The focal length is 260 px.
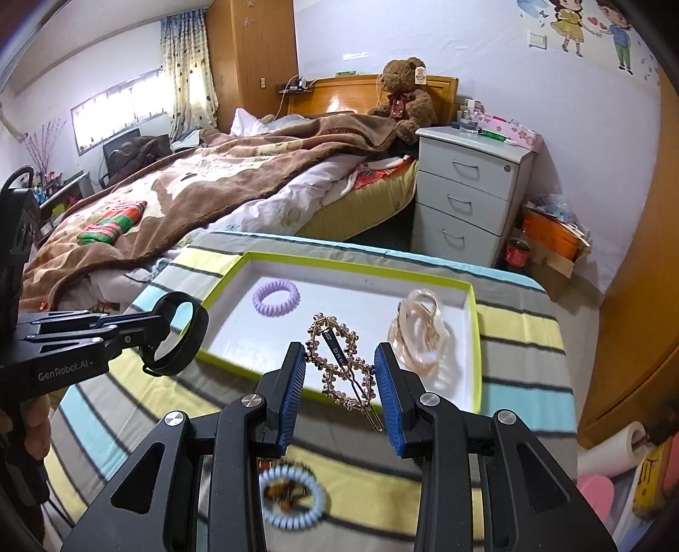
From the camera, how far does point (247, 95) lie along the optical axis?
1.571 m

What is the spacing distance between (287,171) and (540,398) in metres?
0.873

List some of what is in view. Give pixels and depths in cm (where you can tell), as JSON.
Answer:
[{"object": "heart-shaped rhinestone hair clip", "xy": [341, 361], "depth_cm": 12.0}, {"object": "pale blue spiral hair tie", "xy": [293, 497]}]

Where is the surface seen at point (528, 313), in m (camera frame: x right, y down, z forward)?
(0.236, 0.034, 0.260)

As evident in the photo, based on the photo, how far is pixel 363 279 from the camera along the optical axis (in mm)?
299

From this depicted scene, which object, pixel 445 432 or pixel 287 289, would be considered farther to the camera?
pixel 287 289

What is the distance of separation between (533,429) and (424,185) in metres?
0.940

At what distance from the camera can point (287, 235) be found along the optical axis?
0.670 metres

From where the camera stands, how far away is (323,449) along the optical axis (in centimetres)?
17.7

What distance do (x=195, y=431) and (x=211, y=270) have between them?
12.93 inches

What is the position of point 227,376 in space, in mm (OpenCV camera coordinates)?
(-106, 88, 227)

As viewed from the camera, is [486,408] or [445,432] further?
[486,408]

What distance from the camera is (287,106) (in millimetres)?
1807

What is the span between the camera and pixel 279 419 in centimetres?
7.1

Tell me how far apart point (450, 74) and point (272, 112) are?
144.9 centimetres

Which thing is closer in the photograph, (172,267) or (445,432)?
(445,432)

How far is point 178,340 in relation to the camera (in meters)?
0.260

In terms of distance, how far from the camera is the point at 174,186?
0.838m
